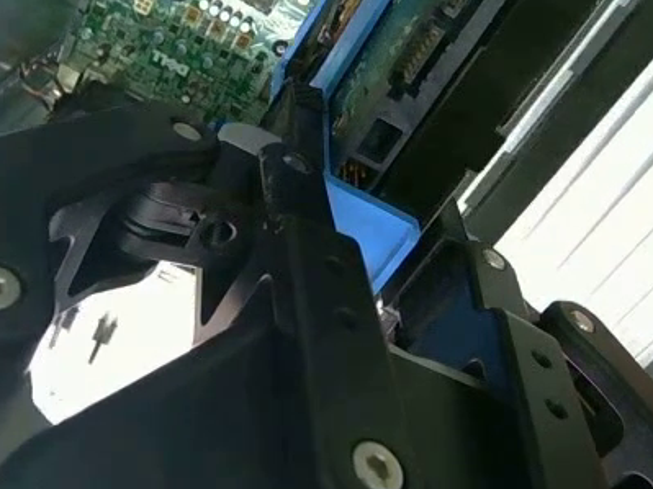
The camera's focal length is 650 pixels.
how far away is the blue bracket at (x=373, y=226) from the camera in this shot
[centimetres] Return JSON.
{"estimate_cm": 12.1}
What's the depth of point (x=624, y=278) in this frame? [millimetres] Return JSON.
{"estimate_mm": 539}
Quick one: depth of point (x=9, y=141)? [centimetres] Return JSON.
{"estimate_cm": 8.4}
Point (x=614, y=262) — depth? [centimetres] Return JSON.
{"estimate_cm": 53.1}
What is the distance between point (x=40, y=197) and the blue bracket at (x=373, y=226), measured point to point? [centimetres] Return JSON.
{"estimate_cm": 6.1}
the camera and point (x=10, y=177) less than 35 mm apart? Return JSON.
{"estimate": false}
